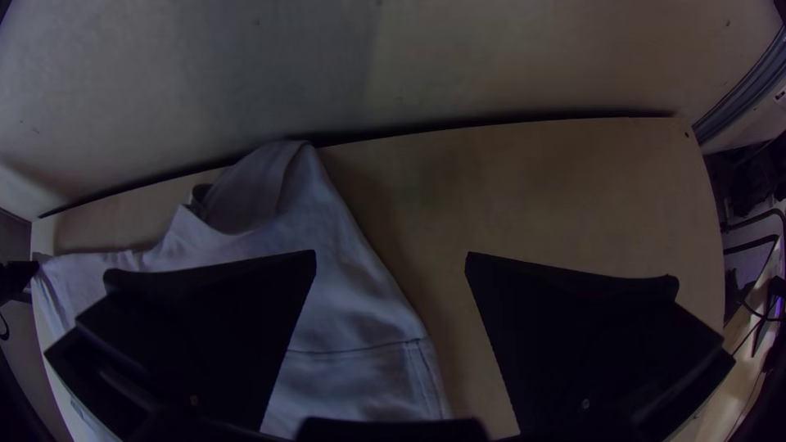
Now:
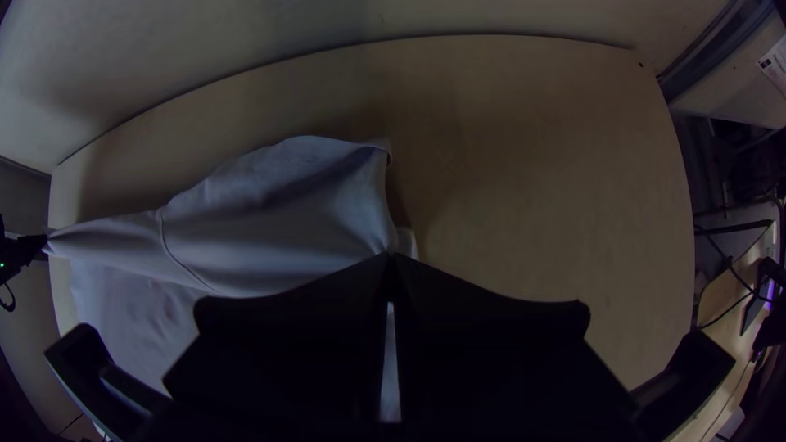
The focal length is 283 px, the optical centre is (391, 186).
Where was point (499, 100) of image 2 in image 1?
[563, 222]
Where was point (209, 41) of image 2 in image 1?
[163, 124]
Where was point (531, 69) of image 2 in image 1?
[596, 168]
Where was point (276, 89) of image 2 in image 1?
[257, 203]
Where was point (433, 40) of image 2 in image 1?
[476, 131]
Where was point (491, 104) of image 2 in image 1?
[555, 229]
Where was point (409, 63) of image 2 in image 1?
[447, 171]
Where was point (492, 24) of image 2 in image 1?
[546, 101]
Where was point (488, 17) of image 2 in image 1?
[544, 94]
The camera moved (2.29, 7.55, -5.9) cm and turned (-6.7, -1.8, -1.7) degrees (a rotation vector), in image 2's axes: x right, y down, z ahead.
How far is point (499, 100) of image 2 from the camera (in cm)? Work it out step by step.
Same point in image 1: (563, 222)
Lens distortion: too large to triangulate
Depth by eye: about 20.3 cm
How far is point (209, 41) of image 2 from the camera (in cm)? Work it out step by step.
Same point in image 1: (163, 124)
Lens distortion: too large to triangulate
Depth by eye: about 20.2 cm
